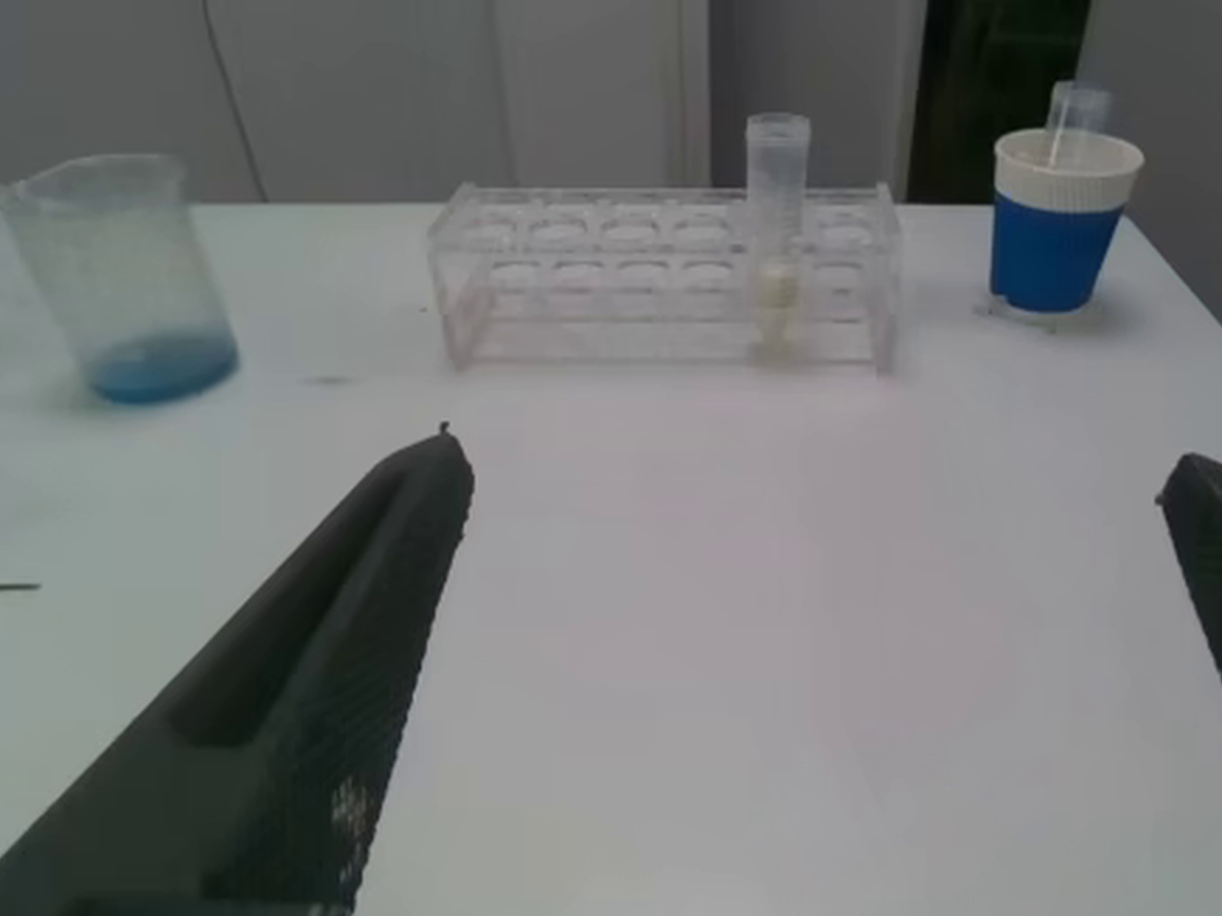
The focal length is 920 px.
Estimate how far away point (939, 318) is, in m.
0.529
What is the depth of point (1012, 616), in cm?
34.3
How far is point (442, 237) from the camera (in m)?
0.462
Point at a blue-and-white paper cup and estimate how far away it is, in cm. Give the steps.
Pixel: (1063, 200)
Edge pixels: (1055, 314), (1068, 163)
Size in pixels = sqrt((1068 - 1055)^2 + (314 - 163)^2) = 152 px
Actual size ≈ 8.5 cm
Distance from the camera = focal length * actual size / size in pixels = 920 * 8.5 / 152 = 51.4 cm
